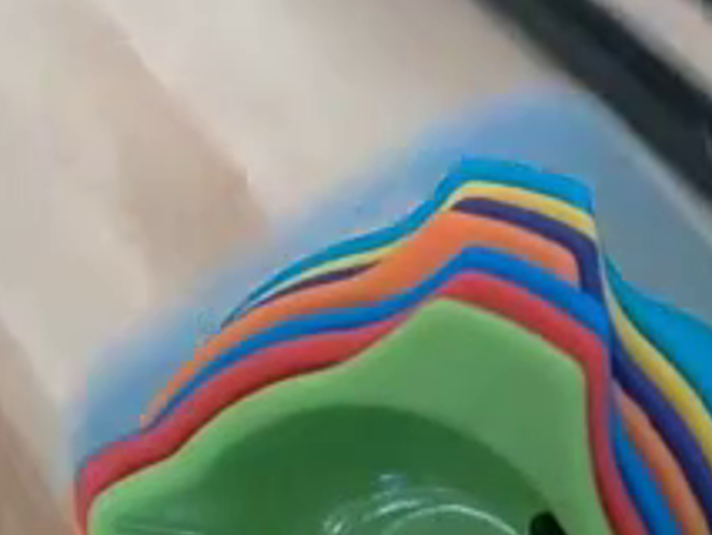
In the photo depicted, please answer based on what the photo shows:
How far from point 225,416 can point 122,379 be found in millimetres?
243

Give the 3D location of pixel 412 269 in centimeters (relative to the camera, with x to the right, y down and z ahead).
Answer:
(0.6, 0.0, 11.2)

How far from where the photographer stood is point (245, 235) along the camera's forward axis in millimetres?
359

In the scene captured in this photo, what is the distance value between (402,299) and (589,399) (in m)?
0.023

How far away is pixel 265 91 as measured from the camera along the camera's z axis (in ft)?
1.256

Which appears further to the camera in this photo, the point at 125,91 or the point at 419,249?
the point at 125,91

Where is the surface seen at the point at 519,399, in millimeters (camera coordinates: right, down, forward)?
(15, 12, 99)

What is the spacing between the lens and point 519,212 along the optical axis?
0.110 meters

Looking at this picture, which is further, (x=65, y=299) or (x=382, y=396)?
(x=65, y=299)

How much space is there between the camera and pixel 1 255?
15.35 inches

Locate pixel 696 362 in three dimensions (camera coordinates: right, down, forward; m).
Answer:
(0.032, 0.009, 0.099)

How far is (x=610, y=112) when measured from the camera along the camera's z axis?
32.8 centimetres

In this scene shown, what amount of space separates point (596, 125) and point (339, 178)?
8.3 centimetres

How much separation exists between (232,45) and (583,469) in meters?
0.324

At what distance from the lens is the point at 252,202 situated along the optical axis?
0.365 meters

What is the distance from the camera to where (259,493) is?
4.72 inches

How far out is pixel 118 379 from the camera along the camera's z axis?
0.352 meters

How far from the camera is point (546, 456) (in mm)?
96

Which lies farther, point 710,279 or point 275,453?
point 710,279

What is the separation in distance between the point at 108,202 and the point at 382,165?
0.095 meters

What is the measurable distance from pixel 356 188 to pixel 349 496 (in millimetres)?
236

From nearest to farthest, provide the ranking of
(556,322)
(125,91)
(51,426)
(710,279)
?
(556,322)
(710,279)
(51,426)
(125,91)

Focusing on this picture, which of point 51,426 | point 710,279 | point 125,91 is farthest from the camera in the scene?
point 125,91
